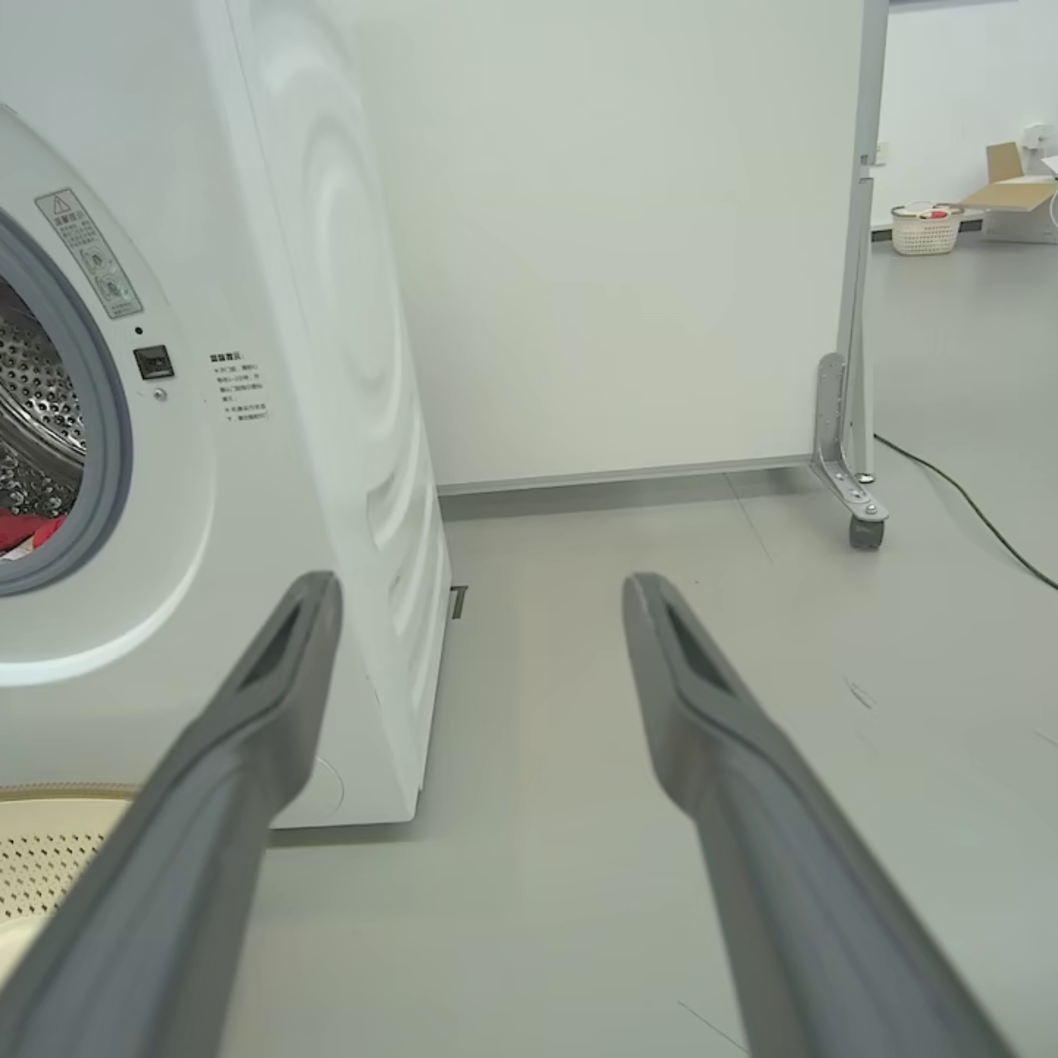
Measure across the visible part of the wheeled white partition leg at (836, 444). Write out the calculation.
Physical size ~ 25.9 cm
Edge pixels: (817, 373), (865, 548)
Size in pixels = sqrt((865 - 817)**2 + (548 - 373)**2) = 181 px
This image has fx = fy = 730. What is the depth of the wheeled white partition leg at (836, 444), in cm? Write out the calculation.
Distance = focal length * physical size / size in pixels = 730 * 25.9 / 181 = 104.5 cm
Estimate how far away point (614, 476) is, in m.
1.11
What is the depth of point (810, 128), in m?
0.85
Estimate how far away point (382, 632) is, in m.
0.59
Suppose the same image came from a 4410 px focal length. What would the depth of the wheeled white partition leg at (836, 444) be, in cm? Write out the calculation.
Distance = focal length * physical size / size in pixels = 4410 * 25.9 / 181 = 631.0 cm
